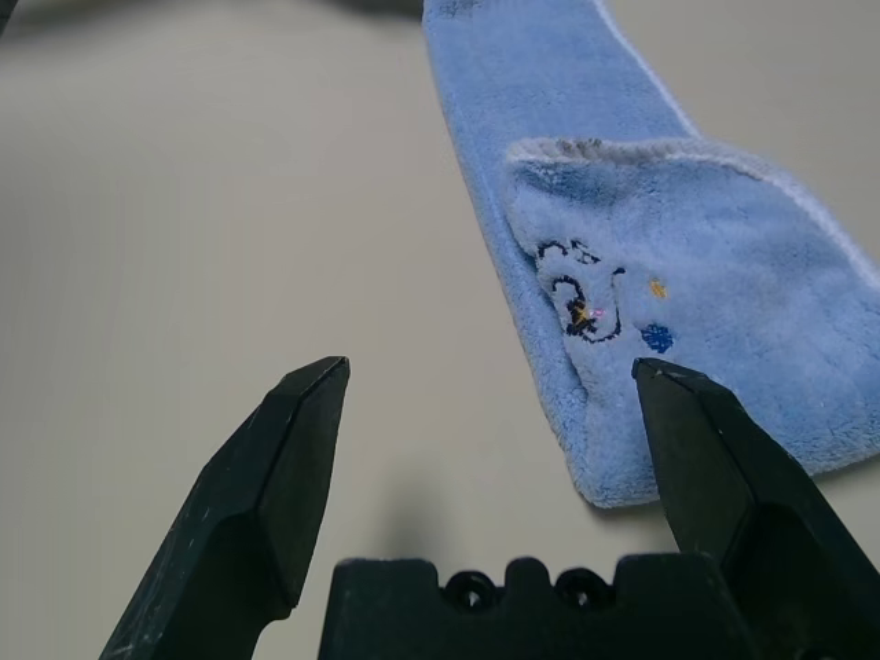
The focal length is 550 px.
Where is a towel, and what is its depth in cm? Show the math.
Pixel: (642, 239)
Endpoints: (500, 279), (793, 178)
Size in pixels = √((793 - 500)² + (279 - 178)²) = 310 px
Physical size ≈ 12.4 cm
Depth = focal length × physical size / size in pixels = 550 × 12.4 / 310 = 22.0 cm
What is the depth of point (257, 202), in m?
0.234
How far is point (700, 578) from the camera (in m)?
0.062
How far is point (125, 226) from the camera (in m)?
0.225
